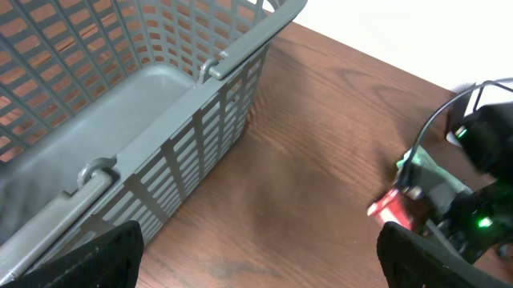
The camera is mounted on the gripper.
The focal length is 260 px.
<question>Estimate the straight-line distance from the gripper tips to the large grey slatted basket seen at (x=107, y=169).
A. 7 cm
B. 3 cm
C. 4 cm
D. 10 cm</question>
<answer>D. 10 cm</answer>
